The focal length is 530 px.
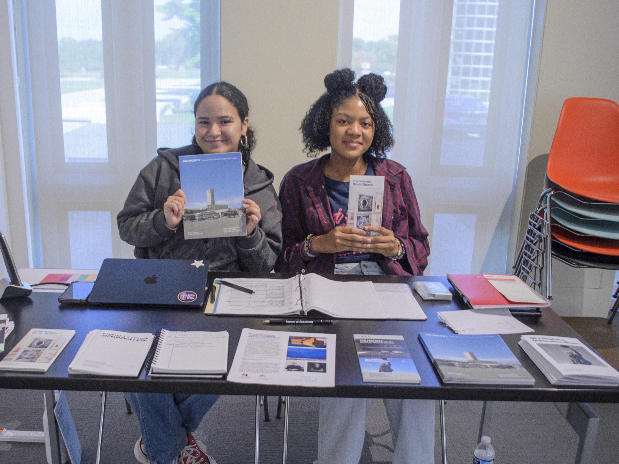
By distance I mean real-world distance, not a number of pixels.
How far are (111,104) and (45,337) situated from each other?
2070 millimetres

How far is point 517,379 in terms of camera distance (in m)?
1.31

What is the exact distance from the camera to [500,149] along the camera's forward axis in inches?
131

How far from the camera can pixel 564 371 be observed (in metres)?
1.32

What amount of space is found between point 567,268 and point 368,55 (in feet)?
5.92

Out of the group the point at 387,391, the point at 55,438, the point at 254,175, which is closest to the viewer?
the point at 387,391

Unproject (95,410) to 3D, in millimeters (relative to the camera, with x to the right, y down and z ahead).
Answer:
(-983, 822, 2372)

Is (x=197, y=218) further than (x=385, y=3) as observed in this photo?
No

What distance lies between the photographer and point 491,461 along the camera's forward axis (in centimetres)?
178

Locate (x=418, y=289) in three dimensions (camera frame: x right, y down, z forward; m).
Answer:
(0.37, 0.20, 1.83)

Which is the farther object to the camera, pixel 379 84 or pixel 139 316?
pixel 379 84

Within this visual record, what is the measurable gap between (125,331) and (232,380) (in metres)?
0.40

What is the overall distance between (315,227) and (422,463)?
3.22 feet

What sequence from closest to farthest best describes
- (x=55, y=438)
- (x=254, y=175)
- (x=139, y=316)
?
(x=139, y=316) → (x=55, y=438) → (x=254, y=175)

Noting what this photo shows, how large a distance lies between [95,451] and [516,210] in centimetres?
272

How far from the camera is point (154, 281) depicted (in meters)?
1.67

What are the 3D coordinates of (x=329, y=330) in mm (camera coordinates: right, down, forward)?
(56, 285, 1528)

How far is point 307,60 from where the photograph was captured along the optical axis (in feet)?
9.93

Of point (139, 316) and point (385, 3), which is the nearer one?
point (139, 316)

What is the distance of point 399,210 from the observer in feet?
7.45

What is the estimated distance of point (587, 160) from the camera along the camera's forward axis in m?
2.97

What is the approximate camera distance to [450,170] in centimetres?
335

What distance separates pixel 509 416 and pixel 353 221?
50.6 inches
